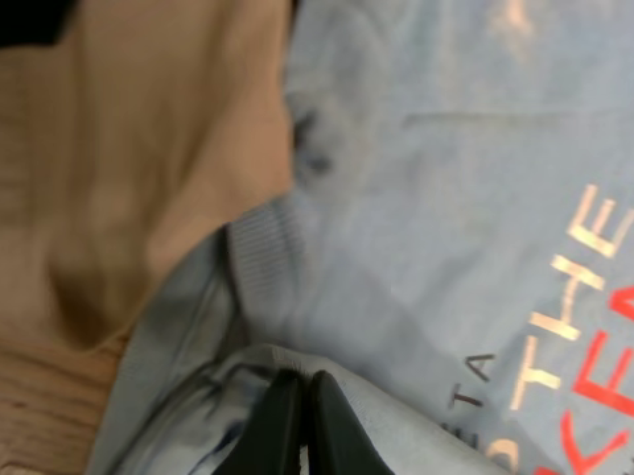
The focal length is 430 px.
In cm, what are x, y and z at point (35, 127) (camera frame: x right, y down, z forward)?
(-5.2, -2.0, 7.7)

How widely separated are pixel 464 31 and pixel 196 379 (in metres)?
0.13

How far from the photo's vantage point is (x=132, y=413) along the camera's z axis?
11.9 centimetres

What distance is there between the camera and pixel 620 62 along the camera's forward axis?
0.16 m

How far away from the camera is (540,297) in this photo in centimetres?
17.4

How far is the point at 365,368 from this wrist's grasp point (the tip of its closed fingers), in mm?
57

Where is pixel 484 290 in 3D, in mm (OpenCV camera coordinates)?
(62, 20, 161)

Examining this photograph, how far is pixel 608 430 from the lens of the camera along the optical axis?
209 mm

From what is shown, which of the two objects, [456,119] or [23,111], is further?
[456,119]

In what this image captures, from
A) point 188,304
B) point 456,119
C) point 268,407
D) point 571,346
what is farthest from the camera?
point 571,346

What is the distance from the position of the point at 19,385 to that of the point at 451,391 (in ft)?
0.47

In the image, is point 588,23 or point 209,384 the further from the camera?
point 588,23

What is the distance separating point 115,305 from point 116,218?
2.3 cm

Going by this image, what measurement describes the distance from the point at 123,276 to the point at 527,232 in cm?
14.2

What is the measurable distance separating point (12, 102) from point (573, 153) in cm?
17.8

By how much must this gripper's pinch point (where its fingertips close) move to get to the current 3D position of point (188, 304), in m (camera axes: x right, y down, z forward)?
(-0.032, -0.016, 0.019)

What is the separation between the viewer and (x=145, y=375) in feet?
0.38

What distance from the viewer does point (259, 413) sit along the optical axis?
0.07 m

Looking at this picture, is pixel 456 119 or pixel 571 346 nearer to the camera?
pixel 456 119

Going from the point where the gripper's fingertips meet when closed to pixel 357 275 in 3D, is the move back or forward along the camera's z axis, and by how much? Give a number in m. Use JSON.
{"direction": "forward", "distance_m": 0.039}

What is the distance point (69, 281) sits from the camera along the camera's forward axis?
103 millimetres

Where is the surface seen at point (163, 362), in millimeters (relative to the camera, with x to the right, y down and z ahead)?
(-42, 34, 116)

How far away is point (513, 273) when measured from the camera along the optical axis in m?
0.17

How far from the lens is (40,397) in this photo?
0.12 metres

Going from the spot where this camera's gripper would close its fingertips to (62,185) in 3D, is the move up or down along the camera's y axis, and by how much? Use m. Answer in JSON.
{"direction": "up", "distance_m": 0.044}

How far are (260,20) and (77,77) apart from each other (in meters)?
0.04

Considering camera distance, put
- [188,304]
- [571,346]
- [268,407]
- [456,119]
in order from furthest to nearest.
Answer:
1. [571,346]
2. [456,119]
3. [188,304]
4. [268,407]
